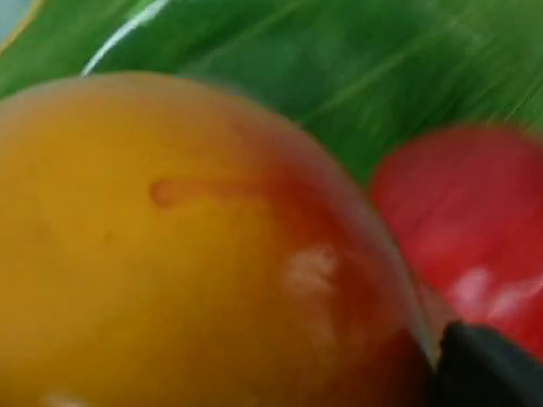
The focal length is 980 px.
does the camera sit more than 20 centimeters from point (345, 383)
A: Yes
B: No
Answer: B
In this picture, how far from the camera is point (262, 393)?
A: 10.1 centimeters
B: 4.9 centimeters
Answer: A
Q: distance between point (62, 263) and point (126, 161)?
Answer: 1.4 centimeters
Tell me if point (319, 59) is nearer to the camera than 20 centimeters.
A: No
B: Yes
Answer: A
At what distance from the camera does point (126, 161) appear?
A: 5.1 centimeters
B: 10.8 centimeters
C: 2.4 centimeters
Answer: B
